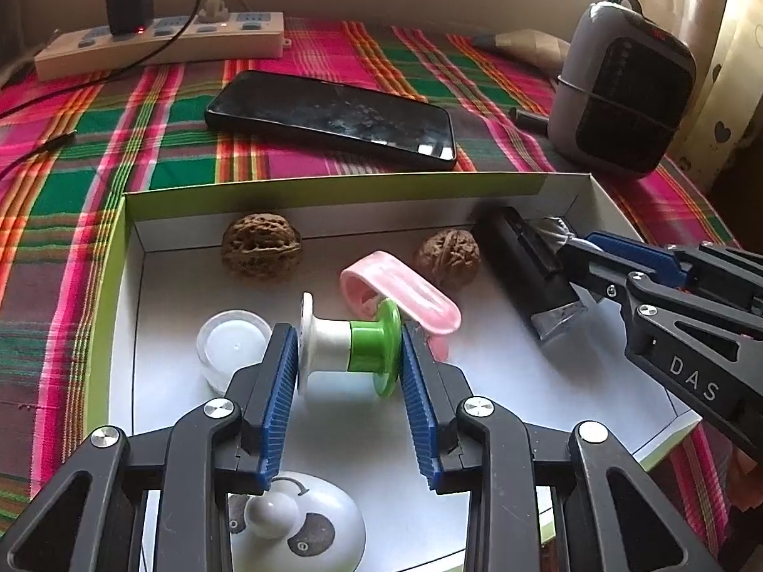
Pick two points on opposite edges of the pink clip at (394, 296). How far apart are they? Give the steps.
Actual size ≈ 4.6 cm
Edges: (344, 269), (456, 330)
Size in pixels = √((456 − 344)² + (330 − 269)²) = 128 px
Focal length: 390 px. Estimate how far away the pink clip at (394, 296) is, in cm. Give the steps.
Distance from the camera = focal length × actual size ÷ size in pixels = 390 × 4.6 ÷ 128 = 14.0 cm
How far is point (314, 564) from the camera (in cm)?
6.9
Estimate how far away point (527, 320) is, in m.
0.16
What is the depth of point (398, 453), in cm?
11.6
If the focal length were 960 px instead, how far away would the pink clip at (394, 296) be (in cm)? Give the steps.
Distance from the camera = focal length × actual size ÷ size in pixels = 960 × 4.6 ÷ 128 = 34.5 cm
